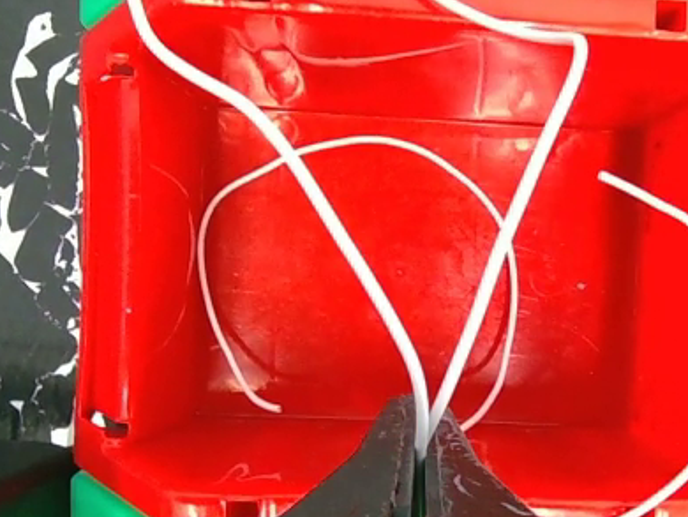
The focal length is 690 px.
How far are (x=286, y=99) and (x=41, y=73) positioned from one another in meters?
0.081

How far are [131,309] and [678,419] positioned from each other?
151 mm

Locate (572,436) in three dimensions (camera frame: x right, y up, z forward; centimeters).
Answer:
(7.2, -5.6, 20.8)

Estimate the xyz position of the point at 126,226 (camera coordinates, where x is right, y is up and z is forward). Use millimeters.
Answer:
(-56, 8, 188)

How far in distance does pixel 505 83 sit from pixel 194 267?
4.23 inches

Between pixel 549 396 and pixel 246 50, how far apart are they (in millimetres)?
138

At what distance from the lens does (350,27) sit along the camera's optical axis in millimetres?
157

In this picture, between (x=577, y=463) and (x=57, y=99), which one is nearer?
(x=577, y=463)

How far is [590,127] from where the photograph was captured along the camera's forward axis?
21.9cm

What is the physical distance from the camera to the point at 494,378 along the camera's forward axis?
0.220 m

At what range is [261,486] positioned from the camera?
6.35 inches

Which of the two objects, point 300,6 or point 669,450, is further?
point 669,450

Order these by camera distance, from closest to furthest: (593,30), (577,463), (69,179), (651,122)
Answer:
(593,30) → (577,463) → (651,122) → (69,179)

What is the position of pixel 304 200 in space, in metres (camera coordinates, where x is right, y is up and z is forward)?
(-0.012, 0.018, 0.226)

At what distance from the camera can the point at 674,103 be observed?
0.186 meters

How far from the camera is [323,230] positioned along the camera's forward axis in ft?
0.740

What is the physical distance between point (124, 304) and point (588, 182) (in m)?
0.146

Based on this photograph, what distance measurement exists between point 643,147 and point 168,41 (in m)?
0.143

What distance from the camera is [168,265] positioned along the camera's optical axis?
8.00 inches

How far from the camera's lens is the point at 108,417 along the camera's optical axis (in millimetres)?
188

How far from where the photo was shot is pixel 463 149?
0.224 m

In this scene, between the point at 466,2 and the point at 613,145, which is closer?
the point at 466,2

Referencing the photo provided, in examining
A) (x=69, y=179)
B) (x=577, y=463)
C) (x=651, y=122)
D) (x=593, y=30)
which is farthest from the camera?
(x=69, y=179)
